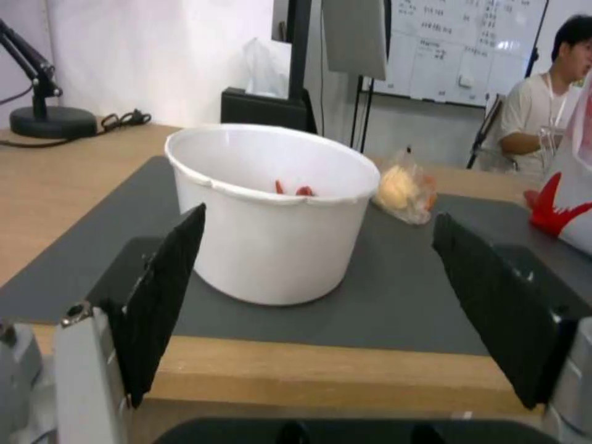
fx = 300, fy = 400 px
Estimate the camera's range to the bowl located at (271, 209). Report lengths in cm.
24.7
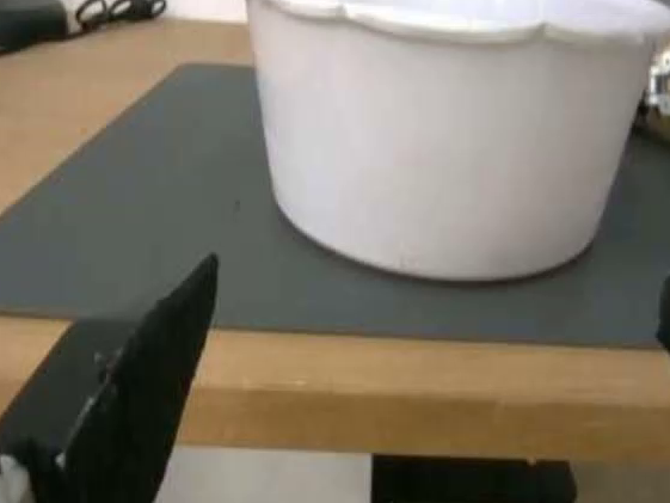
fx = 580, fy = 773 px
Estimate the camera's range to the mat located at (441, 305). Report lengths in cm.
26.8
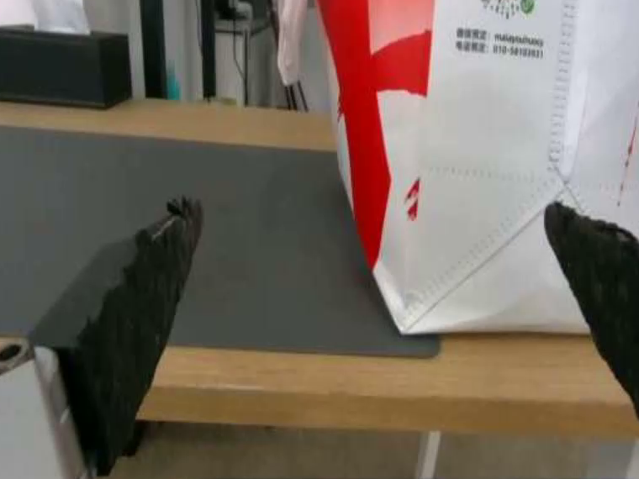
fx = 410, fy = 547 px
Estimate the camera's range to the bag located at (505, 121). Report lengths in cm.
26.5
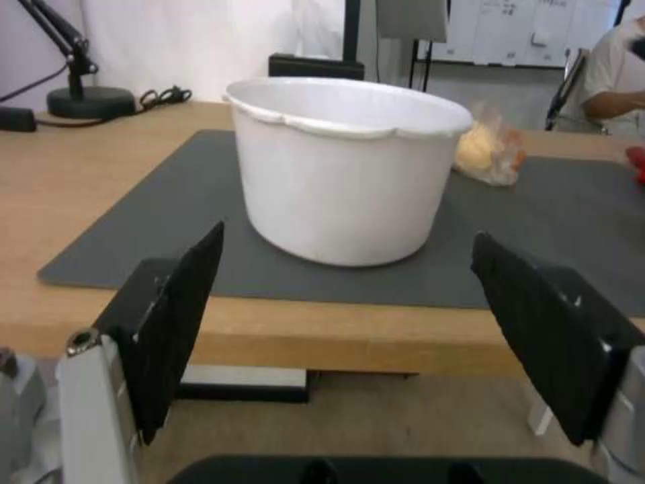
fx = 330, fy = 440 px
Estimate the camera's range to pixel (601, 73). Report lengths in cm.
172.7
